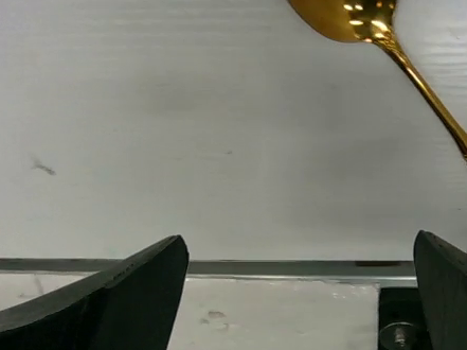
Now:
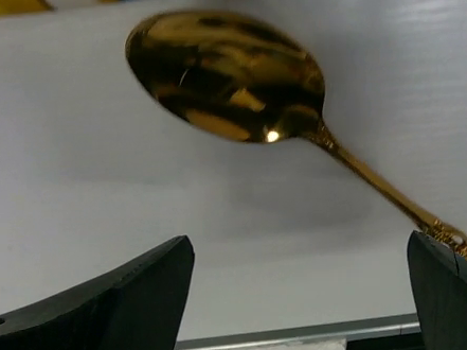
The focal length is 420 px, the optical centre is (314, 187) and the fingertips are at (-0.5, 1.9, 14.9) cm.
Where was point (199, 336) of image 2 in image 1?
[246, 259]
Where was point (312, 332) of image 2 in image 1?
[351, 269]
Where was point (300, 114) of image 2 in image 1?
[376, 16]
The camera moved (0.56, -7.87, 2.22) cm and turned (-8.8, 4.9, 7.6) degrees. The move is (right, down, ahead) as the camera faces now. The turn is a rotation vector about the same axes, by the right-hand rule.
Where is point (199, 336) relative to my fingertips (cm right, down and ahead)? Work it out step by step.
In image 1: (246, 259)
Lens distortion: small
With the camera's turn undone = (246, 259) rotated by (8.8, -4.9, -7.6) degrees = (216, 205)
Parallax in y = 205 - 336 = -131 px
Pixels from centre = 205 - 187 = 18 px
Depth = (focal length * move down - pixels from centre * move ahead) / parallax = (420 * (-7.87) - 18 * 2.22) / (-131) = (-3305.4 - 39.96) / (-131) = -3345.36 / (-131) = 25.5 cm
Right of the camera = (x - centre x) * depth / focal length = (199 - 314) * 25.5 / 420 = -7.0 cm
Down from the camera = (y - centre y) * depth / focal length = (336 - 187) * 25.5 / 420 = 9.0 cm
From the fingertips = (right, down, depth) - fingertips = (-7.0, 9.0, 25.5) - (-0.5, 1.9, 14.9) = (-6.5, 7.1, 10.6) cm
Would closing now pinch that exact spot? no
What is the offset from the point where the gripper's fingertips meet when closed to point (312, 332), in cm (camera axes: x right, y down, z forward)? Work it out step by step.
In image 1: (351, 269)
Lens distortion: small
With the camera's turn undone = (351, 269) rotated by (8.8, -4.9, -7.6) degrees = (321, 200)
Parallax in y = 200 - 332 = -132 px
Pixels from centre = 200 - 187 = 13 px
Depth = (focal length * move down - pixels from centre * move ahead) / parallax = (420 * (-7.87) - 13 * 2.22) / (-132) = (-3305.4 - 28.86) / (-132) = -3334.26 / (-132) = 25.3 cm
Right of the camera = (x - centre x) * depth / focal length = (312 - 314) * 25.3 / 420 = -0.1 cm
Down from the camera = (y - centre y) * depth / focal length = (332 - 187) * 25.3 / 420 = 8.7 cm
From the fingertips = (right, down, depth) - fingertips = (-0.1, 8.7, 25.3) - (-0.5, 1.9, 14.9) = (0.4, 6.8, 10.4) cm
Would closing now pinch that exact spot? no
